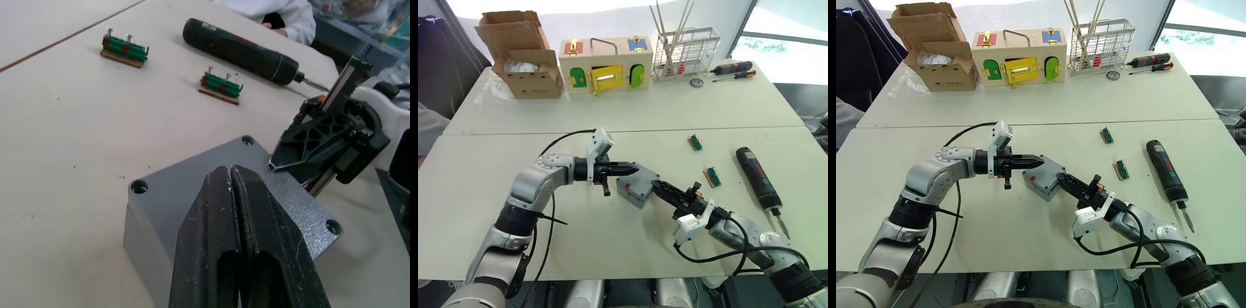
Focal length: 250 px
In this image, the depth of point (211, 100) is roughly 28.8 cm.
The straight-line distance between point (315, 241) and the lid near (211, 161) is 6.2 cm.
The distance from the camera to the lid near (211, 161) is 13.5 cm.
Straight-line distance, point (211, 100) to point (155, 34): 14.4 cm.
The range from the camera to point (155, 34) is 35.0 cm.
